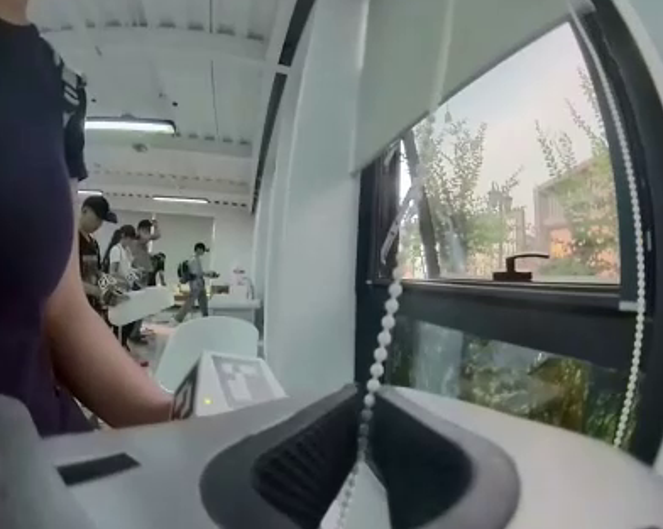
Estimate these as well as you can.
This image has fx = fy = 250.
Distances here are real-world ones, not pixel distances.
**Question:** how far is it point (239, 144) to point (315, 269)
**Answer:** 323.9 cm

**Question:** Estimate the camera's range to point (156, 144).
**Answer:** 296.2 cm

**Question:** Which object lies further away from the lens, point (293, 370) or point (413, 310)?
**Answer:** Point (293, 370)

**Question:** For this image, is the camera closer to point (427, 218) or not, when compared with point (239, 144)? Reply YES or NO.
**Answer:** YES

